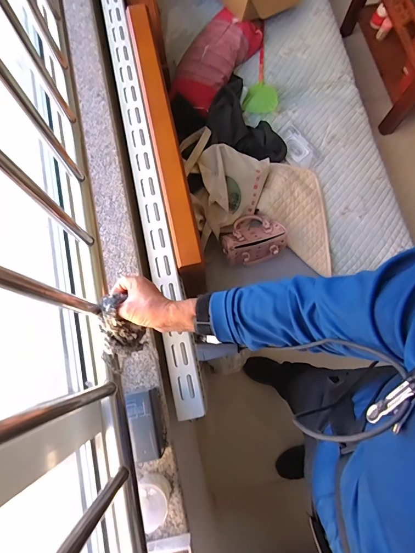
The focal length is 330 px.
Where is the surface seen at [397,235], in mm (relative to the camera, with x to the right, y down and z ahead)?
(674, -145, 1153)

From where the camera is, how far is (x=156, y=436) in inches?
24.00

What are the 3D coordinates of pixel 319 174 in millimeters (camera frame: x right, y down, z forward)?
(401, -364, 1161)

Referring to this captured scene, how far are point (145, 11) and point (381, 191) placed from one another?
92.8 centimetres

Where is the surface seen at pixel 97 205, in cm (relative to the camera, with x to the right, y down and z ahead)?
(-25.7, -16.7, 76.4)

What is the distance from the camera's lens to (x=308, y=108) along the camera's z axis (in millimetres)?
1206

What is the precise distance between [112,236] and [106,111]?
0.335m

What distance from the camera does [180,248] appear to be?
71.8cm

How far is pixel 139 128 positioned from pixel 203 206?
10.58 inches

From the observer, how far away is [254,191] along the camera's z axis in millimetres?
1056

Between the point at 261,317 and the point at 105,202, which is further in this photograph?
the point at 105,202

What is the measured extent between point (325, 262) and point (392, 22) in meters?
1.297

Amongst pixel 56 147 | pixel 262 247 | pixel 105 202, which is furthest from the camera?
pixel 262 247

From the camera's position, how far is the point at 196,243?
28.10 inches

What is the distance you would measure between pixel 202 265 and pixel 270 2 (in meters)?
1.016

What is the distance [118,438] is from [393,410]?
17.09 inches

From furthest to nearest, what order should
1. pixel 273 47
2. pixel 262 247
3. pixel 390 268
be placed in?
pixel 273 47 → pixel 262 247 → pixel 390 268

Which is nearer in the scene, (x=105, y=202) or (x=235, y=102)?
(x=105, y=202)

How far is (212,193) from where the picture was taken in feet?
3.206

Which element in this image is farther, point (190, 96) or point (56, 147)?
point (190, 96)

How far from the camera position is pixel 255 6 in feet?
3.881

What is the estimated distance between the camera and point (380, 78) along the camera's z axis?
1.603 meters

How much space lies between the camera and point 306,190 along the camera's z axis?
3.663 ft
